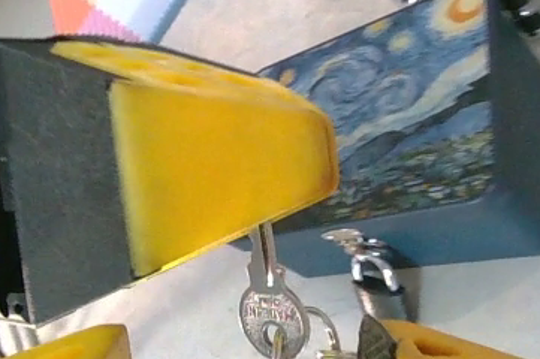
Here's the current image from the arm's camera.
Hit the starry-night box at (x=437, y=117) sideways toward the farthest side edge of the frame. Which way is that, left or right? left
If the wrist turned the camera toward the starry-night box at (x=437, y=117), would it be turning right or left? right
